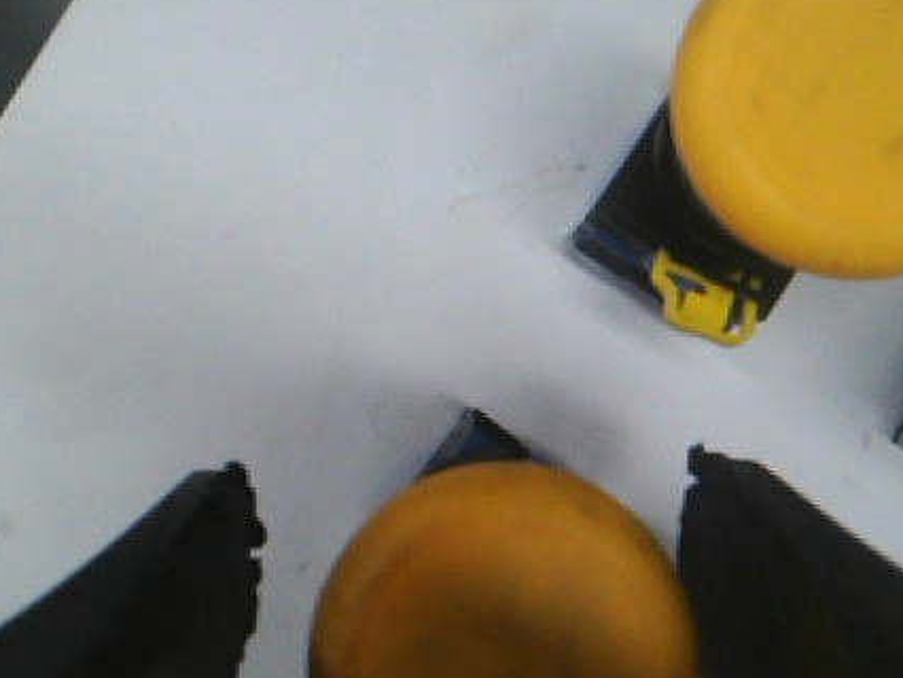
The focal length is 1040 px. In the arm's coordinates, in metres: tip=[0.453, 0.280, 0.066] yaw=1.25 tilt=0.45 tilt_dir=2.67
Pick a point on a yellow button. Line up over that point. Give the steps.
Yellow button: pixel (857, 92)
Where the gripper would land: (462, 595)
Error right in the image ≈ 0.037 m
Error up in the image ≈ 0.056 m
Image right, in the arm's axes = (cos(yaw), sin(yaw)) = (cos(1.25), sin(1.25)) = (0.315, 0.949)
Image up, in the arm's axes = (-sin(yaw), cos(yaw)) = (-0.949, 0.315)
Move = error right × image right + error up × image up = 0.037 × (0.315, 0.949) + 0.056 × (-0.949, 0.315) = (-0.041, 0.053) m
New position = tip + move = (0.453, 0.280) + (-0.041, 0.053) = (0.412, 0.333) m
Distance to move = √((-0.041)² + 0.053²) = 0.067 m
Already lined up (within 0.02 m)? 0.067 ≥ 0.02, so no
